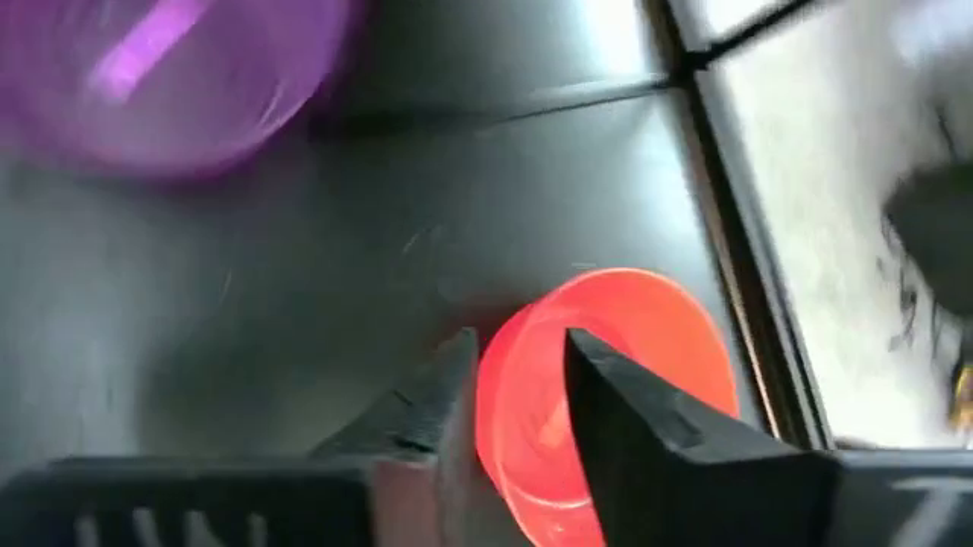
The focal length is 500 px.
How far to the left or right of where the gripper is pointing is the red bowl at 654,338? About 0.064 m right, I think.
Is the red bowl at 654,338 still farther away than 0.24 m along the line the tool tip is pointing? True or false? False
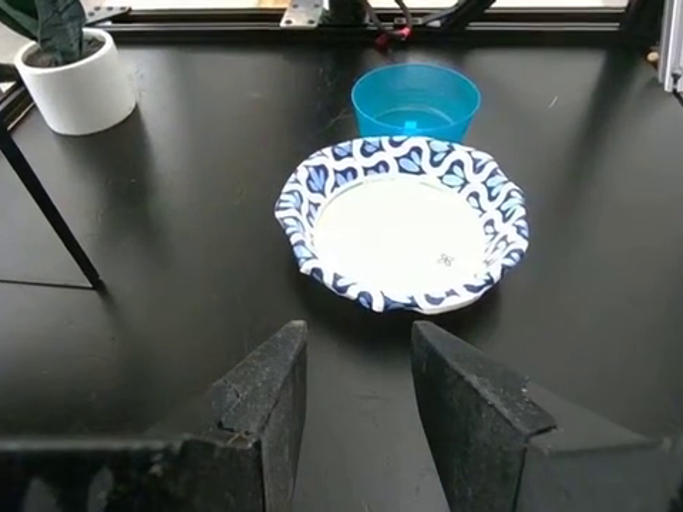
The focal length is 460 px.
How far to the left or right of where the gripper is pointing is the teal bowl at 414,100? About 0.088 m right, I think.
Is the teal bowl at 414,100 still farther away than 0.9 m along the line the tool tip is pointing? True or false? False
